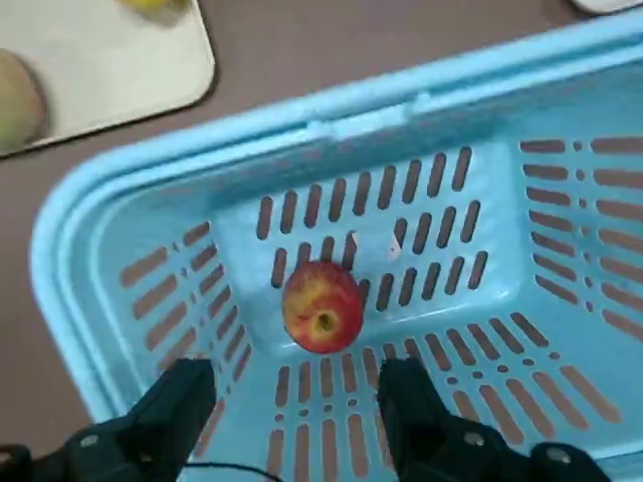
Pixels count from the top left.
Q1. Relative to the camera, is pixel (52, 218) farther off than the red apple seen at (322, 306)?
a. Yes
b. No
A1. b.

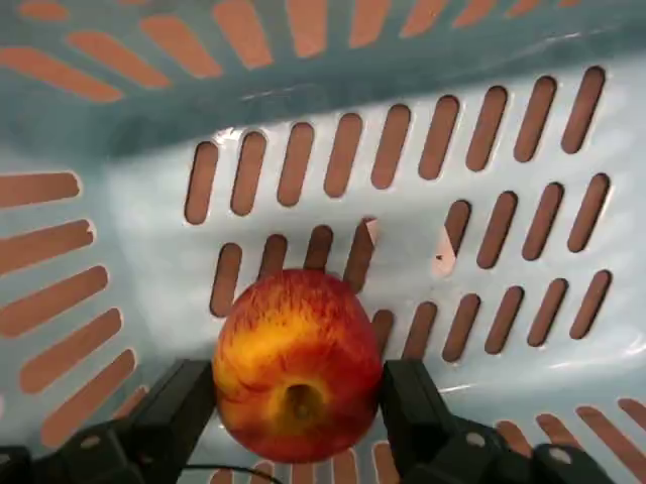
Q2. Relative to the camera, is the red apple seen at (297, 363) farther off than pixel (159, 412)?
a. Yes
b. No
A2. a.

